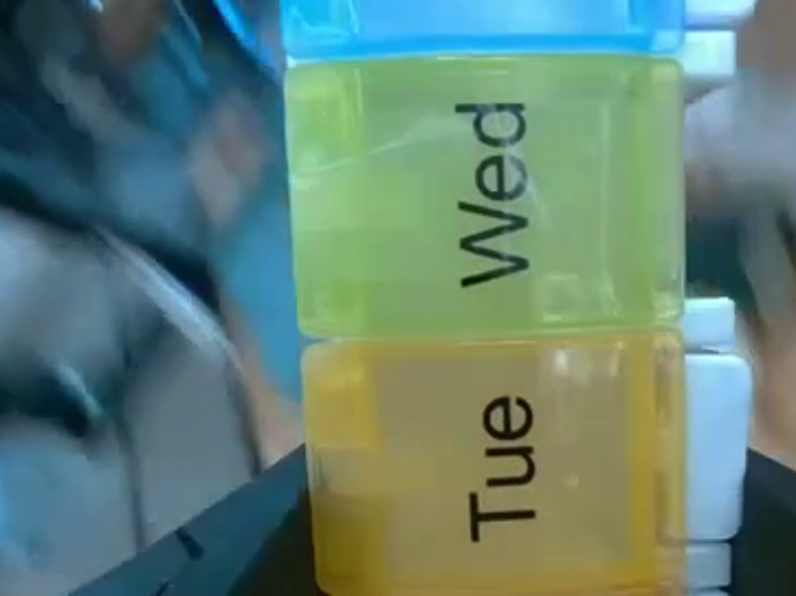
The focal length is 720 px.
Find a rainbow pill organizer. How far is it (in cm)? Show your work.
Pixel: (484, 168)
Edge pixels: (290, 200), (679, 193)
Size in the image = √((679 − 290)² + (200 − 193)²) = 389 px
Actual size ≈ 4.5 cm
Distance = focal length × actual size ÷ size in the image = 720 × 4.5 ÷ 389 = 8.3 cm
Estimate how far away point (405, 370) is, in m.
0.08
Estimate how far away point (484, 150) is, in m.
0.08
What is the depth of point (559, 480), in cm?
8.2
